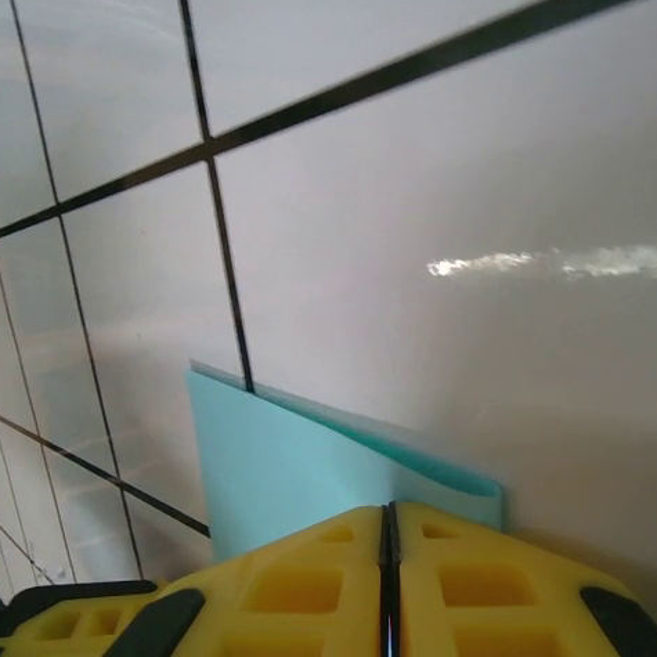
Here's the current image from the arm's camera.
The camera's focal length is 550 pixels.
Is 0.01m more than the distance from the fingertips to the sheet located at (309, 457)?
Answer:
No
